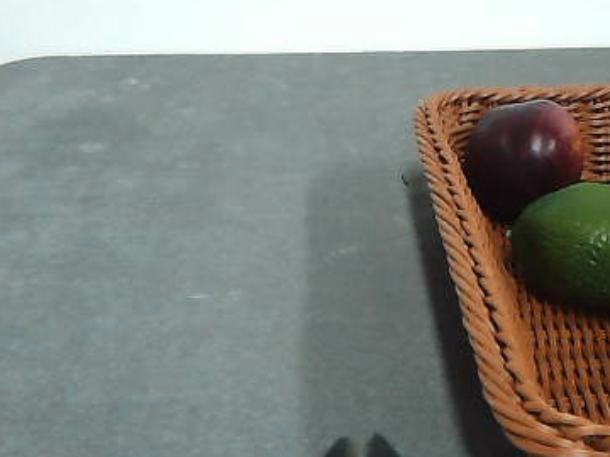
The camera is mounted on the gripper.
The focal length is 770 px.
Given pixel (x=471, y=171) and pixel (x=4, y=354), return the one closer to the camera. Pixel (x=4, y=354).
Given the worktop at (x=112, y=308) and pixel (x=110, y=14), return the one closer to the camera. The worktop at (x=112, y=308).
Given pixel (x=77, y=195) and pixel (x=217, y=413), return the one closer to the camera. Pixel (x=217, y=413).
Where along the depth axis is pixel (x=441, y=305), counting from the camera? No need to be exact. 36 centimetres.
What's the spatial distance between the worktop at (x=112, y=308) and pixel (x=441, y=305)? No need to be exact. 15 centimetres.
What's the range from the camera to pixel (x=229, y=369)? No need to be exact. 32 centimetres.
